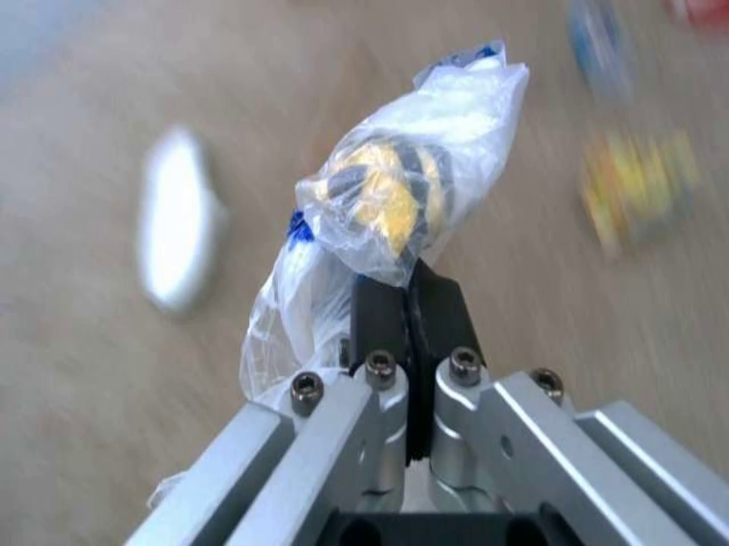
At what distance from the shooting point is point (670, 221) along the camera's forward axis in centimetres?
36.5

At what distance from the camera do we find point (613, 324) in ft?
1.064

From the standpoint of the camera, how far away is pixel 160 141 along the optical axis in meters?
0.612

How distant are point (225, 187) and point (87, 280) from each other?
0.200 meters

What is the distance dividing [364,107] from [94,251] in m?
0.415

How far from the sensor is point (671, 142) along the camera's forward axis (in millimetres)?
415

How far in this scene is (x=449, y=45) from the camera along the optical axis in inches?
23.74

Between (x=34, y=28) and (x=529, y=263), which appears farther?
(x=34, y=28)

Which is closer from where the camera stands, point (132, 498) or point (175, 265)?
point (132, 498)

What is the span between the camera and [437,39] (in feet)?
2.035

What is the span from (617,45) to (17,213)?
35.47 inches

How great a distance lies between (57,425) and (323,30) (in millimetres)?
633

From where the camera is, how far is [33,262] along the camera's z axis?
0.511 m

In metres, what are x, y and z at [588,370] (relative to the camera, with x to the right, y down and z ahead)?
(0.192, 0.064, 0.309)

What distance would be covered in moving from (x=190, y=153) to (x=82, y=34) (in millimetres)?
758

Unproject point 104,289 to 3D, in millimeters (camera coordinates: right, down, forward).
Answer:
(-334, 17, 459)

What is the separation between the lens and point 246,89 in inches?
25.59

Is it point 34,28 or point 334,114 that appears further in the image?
point 34,28

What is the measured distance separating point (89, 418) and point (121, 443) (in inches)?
2.03

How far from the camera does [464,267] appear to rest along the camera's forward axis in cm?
38.2

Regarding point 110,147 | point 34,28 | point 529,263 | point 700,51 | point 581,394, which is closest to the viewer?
point 581,394

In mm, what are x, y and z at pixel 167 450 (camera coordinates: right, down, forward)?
(-187, 127, 339)

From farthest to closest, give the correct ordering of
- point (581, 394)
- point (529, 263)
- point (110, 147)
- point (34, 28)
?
point (34, 28) → point (110, 147) → point (529, 263) → point (581, 394)
